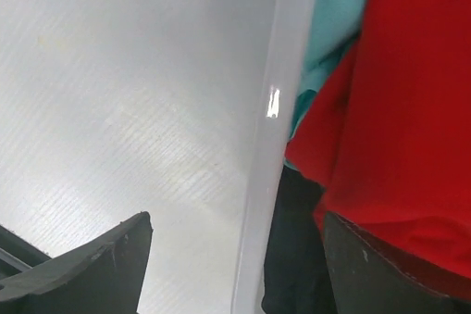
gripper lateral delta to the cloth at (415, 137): 7.3 centimeters to the right
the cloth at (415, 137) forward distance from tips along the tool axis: 2.4 centimeters
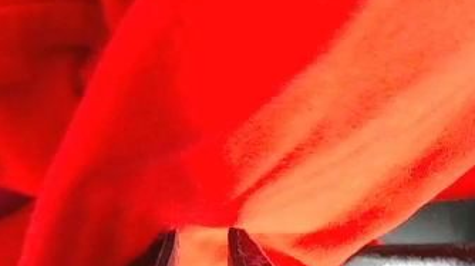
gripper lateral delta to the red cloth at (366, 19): 3.5 centimeters to the right
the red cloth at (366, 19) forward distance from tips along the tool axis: 1.7 centimeters
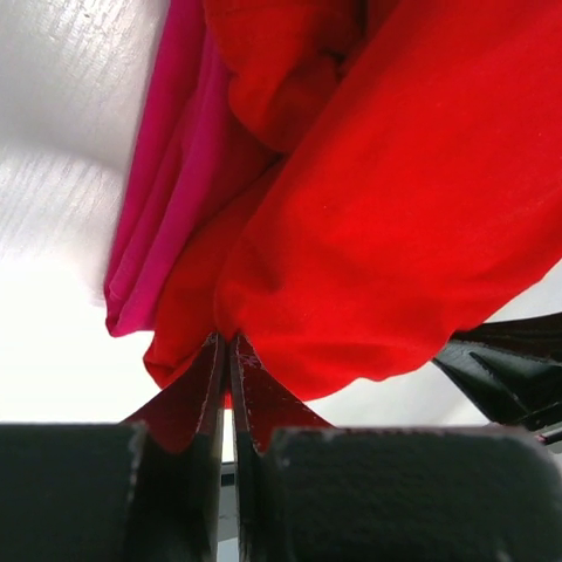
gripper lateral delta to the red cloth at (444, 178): 6.7 centimeters to the right
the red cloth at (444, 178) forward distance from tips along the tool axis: 3.5 centimeters
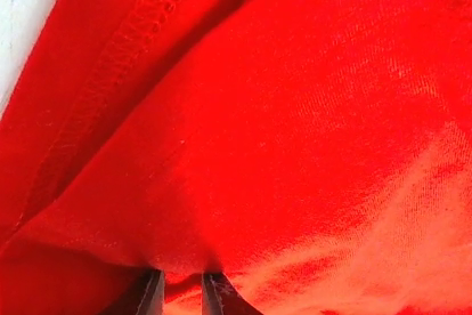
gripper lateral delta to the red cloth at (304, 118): 3.1 centimeters to the right
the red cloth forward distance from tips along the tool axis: 0.6 centimeters
